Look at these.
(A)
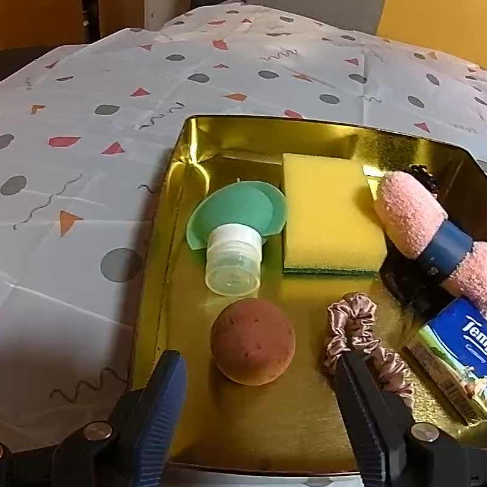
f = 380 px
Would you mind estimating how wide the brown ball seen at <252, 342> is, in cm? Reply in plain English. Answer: Somewhere near 4.3 cm.
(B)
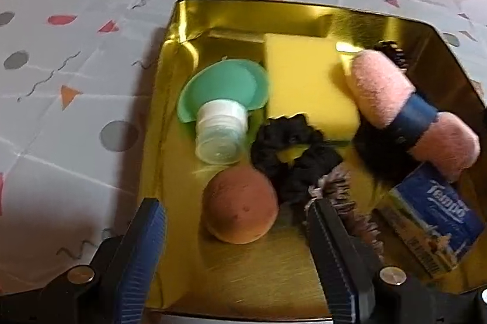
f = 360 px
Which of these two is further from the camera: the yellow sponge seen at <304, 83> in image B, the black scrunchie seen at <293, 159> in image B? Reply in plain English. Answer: The farther one is the yellow sponge.
